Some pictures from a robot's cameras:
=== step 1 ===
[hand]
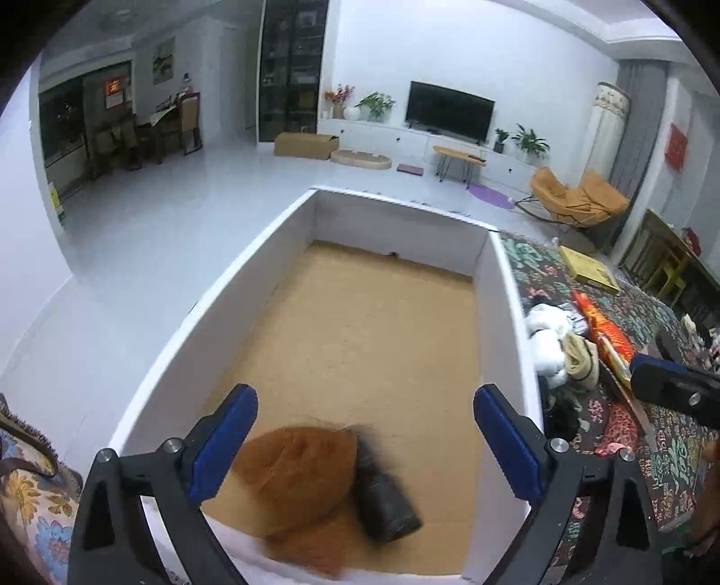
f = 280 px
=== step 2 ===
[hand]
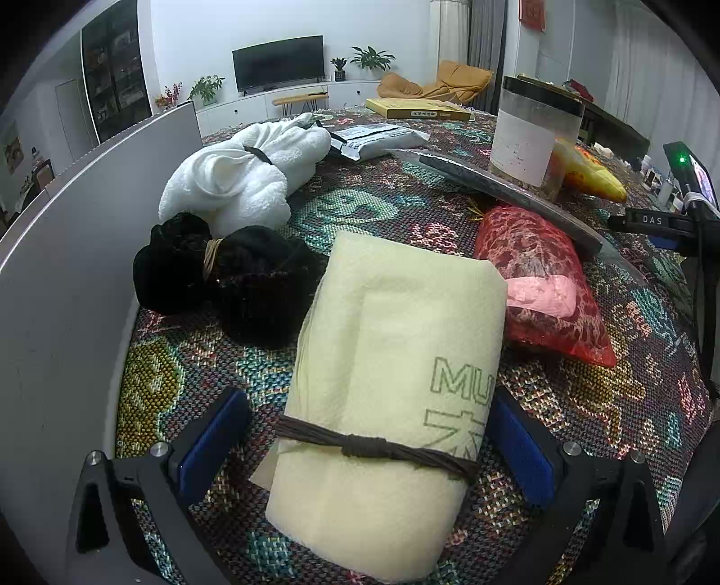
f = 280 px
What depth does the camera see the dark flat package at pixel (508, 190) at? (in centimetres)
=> 16.9 centimetres
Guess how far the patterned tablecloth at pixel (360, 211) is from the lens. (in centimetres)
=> 22.1 centimetres
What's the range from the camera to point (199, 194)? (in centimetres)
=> 13.2 centimetres
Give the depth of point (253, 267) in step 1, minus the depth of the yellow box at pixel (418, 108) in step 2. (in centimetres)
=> -15.2 centimetres
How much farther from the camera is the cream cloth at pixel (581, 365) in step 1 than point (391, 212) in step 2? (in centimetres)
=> 7.6 centimetres
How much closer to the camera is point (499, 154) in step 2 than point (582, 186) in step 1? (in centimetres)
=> 175.1 centimetres
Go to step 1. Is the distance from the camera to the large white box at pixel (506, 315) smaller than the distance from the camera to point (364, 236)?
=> yes
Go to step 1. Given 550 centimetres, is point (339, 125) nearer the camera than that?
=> yes
